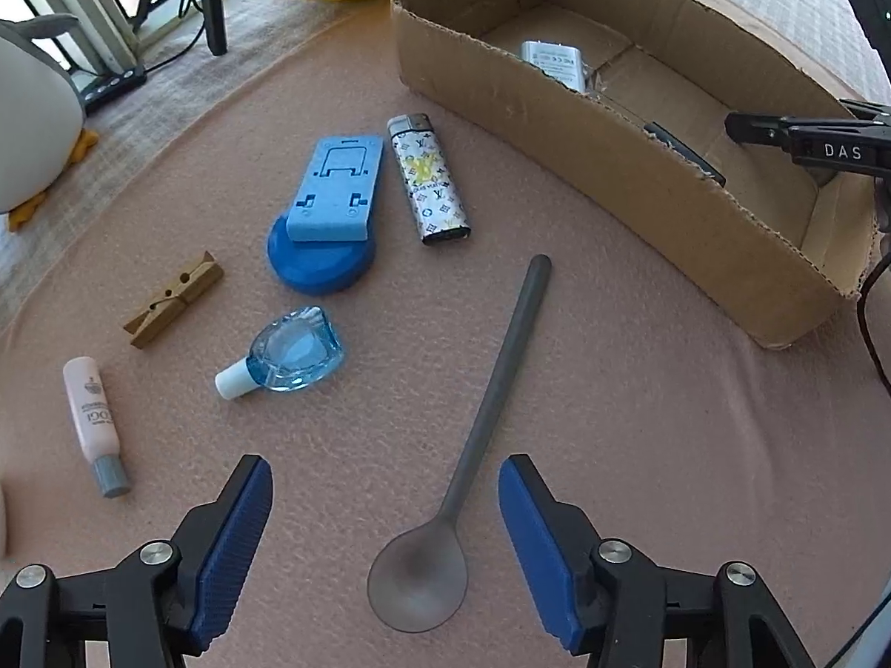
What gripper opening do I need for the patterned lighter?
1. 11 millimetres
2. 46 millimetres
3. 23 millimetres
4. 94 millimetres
3
